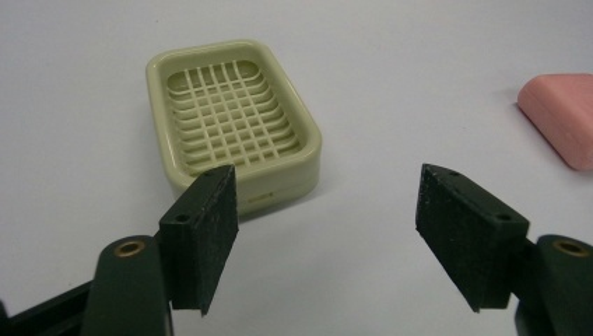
Input: If the pink soap bar must leave the photo by the nearest side, which way does it travel, left or right?
1. left
2. right
Output: 2
Input: For the pink soap bar to be kept by the crop, which half of the frame should be trimmed off, right or left?
1. left
2. right
Output: 1
